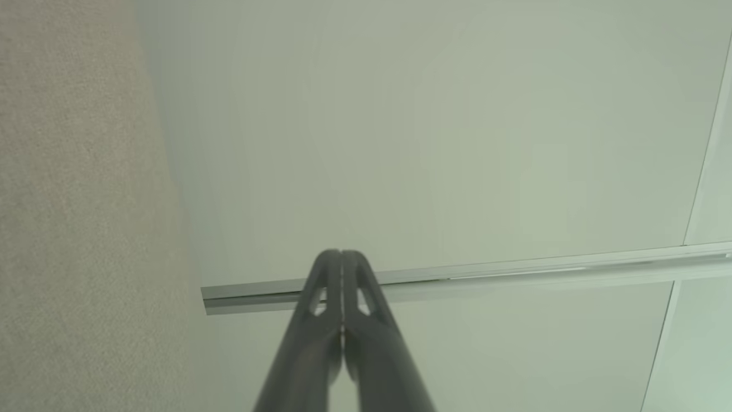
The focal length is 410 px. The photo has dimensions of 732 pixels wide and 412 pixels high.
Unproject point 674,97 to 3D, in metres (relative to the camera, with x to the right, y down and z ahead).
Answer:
(0.561, -0.198, 0.756)

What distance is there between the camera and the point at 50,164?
8.49 inches

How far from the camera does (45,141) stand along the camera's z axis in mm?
215

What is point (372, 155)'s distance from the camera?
2.419 ft

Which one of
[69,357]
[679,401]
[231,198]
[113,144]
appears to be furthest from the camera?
[679,401]

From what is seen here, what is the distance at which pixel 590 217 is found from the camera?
81.6 cm

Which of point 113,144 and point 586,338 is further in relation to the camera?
point 586,338

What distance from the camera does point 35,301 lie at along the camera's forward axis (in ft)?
0.616

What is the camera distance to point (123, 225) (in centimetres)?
28.4

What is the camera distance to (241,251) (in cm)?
76.5

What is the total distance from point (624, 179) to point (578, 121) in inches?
6.23

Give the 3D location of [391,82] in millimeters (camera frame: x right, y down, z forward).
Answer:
(43, -210, 705)

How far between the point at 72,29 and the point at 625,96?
0.825m

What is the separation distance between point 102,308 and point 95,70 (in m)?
0.167

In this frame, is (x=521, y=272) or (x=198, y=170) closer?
(x=198, y=170)

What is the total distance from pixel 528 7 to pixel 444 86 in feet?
0.592

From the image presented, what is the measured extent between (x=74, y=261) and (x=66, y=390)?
7.1 cm

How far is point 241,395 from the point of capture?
2.803 feet

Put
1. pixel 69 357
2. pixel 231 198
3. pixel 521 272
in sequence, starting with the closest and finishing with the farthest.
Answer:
pixel 69 357 < pixel 231 198 < pixel 521 272

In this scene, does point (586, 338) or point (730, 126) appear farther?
point (586, 338)

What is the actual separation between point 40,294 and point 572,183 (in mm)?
825

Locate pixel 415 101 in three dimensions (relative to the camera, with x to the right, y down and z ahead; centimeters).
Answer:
(8.6, -18.1, 71.8)

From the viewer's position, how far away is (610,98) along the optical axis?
2.456 ft
